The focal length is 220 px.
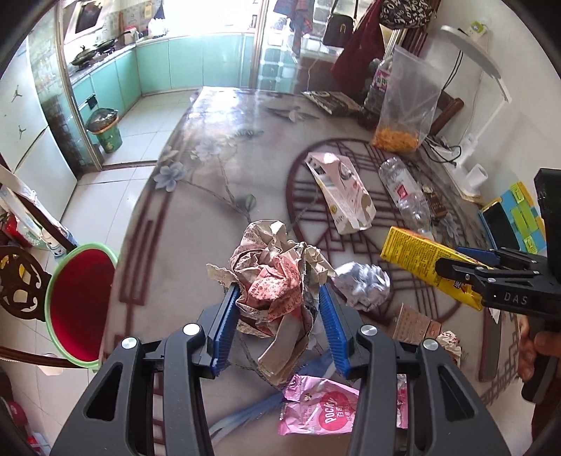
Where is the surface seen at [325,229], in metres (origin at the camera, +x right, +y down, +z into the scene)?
(0.065, -0.010, 0.309)

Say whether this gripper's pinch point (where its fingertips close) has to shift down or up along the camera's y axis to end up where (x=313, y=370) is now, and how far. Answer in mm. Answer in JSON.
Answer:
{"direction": "down", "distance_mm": 118}

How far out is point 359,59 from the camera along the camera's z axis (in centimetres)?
68.1

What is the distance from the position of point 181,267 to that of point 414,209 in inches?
14.58

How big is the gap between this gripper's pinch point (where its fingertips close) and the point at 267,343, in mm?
125

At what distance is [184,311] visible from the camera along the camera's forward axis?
22.2cm

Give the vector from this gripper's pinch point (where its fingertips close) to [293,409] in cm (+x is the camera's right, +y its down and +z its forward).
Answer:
(1.3, 14.4, 3.8)

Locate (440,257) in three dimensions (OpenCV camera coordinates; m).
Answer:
(0.146, 0.020, 0.157)

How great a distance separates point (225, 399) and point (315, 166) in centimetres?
37.1

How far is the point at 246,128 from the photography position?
0.41m

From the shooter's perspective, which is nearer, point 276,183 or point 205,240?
point 205,240

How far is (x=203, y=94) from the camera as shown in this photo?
47.7cm

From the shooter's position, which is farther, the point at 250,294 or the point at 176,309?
the point at 176,309

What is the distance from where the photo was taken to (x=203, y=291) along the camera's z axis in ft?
0.78

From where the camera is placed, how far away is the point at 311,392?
18.5 cm

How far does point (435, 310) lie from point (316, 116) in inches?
19.72

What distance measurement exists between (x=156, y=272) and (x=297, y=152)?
317 millimetres

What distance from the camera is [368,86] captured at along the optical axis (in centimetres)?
89.1

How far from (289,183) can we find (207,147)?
0.17 m

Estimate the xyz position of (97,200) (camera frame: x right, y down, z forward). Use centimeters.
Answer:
(-128.2, -25.0, 108.0)

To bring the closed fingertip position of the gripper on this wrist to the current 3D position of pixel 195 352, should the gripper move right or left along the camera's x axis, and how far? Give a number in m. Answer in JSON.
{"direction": "left", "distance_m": 0.032}

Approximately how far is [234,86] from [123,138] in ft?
4.44

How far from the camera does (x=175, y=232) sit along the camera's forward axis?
0.885ft

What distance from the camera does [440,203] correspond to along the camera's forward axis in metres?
0.36

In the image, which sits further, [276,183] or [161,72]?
[161,72]

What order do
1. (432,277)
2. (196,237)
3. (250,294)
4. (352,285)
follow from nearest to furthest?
1. (250,294)
2. (432,277)
3. (352,285)
4. (196,237)

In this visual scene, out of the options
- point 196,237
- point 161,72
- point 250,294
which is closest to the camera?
point 250,294
